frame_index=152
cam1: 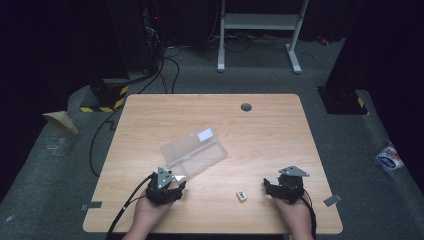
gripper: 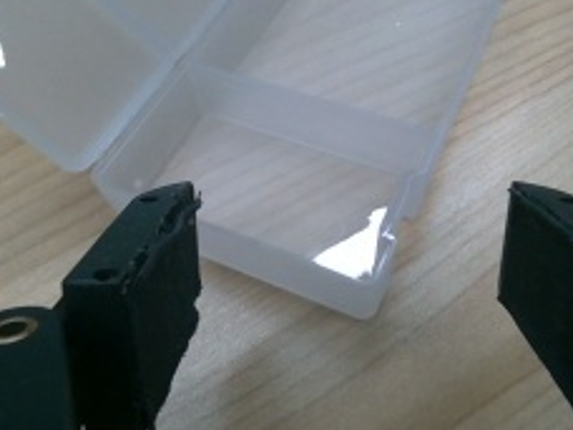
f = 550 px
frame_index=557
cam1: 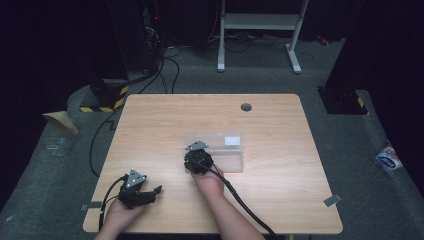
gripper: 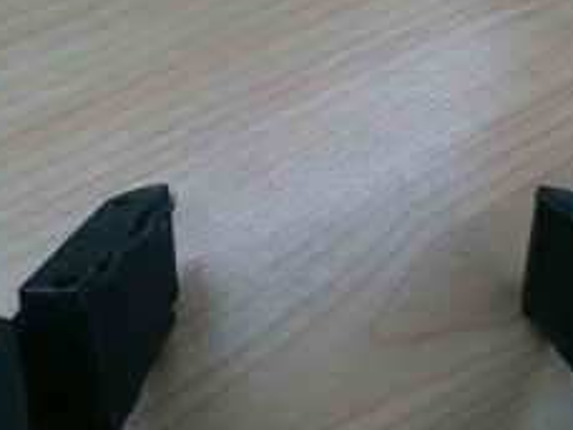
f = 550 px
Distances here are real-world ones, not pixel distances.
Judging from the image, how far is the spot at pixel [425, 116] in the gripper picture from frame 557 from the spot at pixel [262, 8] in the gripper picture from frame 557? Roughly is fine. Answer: 5 cm
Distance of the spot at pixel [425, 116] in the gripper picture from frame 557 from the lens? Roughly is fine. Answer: 12 cm
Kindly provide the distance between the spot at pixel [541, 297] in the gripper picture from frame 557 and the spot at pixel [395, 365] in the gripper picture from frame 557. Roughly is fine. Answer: 3 cm
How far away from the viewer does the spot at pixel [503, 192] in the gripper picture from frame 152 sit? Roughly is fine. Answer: 14 cm
